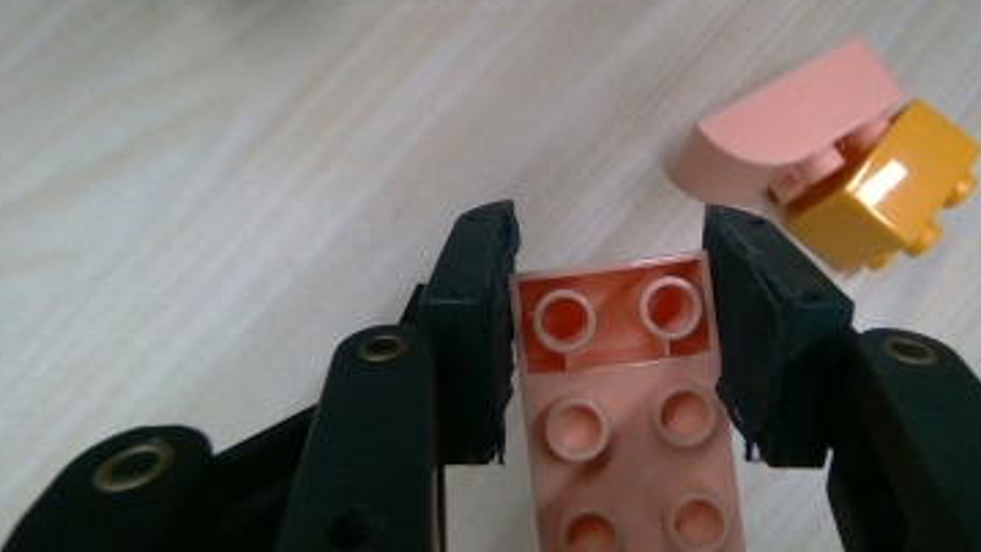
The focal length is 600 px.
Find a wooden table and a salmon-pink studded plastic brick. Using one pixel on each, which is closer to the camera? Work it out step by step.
Wooden table: at (187, 170), depth ~ 16.0 cm
Salmon-pink studded plastic brick: at (624, 400), depth ~ 9.1 cm
Compare the depths: 9.1 < 16.0
Closer to the camera: salmon-pink studded plastic brick
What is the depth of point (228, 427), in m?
0.14
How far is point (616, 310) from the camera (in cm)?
9.2
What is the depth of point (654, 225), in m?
0.16
